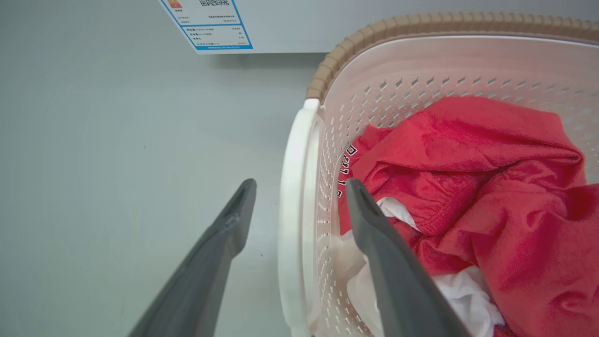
Along the viewing direction, how far away is the point at (187, 88), in centimeters? Format: JSON
=> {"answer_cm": 31.1}
The point at (126, 77) or the point at (146, 225): which one is farther away from the camera? Format: JSON
=> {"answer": "point at (126, 77)"}
Could you estimate how far the point at (461, 274) is from the camera, in centimeters? Format: JSON
=> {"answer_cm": 16.9}
Give me the depth of the point at (102, 101). In centimeters, please. Format: JSON
=> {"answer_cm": 31.9}
Where along the depth axis is the point at (200, 112), counting from the camera, in centimeters? Format: JSON
=> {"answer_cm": 30.0}
Depth of the point at (124, 128) from the viewer, in centimeters? Format: JSON
=> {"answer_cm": 30.8}
